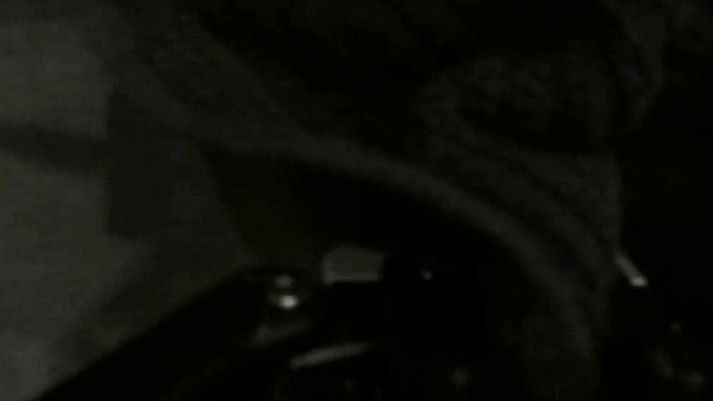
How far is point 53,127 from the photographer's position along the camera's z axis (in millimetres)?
198

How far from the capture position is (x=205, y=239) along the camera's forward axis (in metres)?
0.195

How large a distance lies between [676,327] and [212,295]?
54 millimetres

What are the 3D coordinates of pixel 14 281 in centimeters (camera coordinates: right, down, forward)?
(-7.1, 1.7, 20.6)

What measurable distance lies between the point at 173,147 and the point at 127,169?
1.1 cm

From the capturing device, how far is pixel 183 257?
0.646 ft

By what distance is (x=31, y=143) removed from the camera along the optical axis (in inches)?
7.85

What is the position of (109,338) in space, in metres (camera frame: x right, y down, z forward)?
(-0.050, 0.028, 0.203)

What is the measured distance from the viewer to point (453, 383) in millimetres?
100

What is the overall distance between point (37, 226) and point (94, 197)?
0.014 m

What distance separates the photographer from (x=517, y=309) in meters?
0.125

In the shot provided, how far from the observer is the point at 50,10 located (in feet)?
0.635

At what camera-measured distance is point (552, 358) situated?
0.399ft

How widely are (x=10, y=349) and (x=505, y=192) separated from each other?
0.414 ft

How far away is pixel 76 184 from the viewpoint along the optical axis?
19.9cm

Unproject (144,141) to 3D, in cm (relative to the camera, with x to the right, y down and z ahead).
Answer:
(-4.1, -1.1, 19.4)
